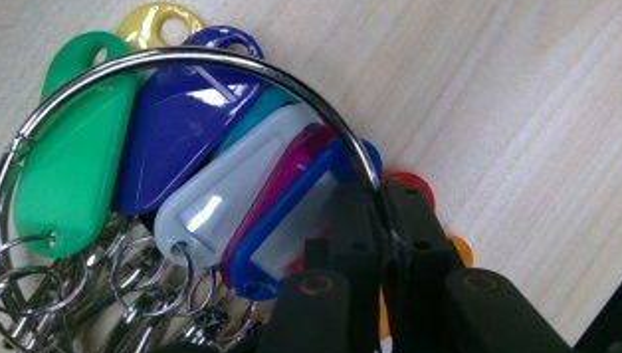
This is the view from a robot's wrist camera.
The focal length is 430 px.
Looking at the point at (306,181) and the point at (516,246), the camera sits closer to the point at (306,181).
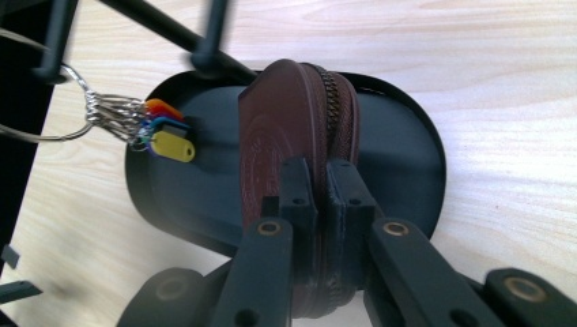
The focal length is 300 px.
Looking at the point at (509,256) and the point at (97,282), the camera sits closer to the point at (509,256).
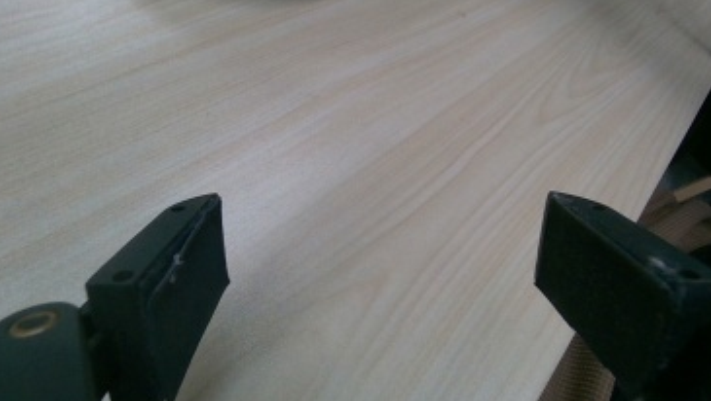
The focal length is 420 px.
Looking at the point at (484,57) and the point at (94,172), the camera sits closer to the point at (94,172).
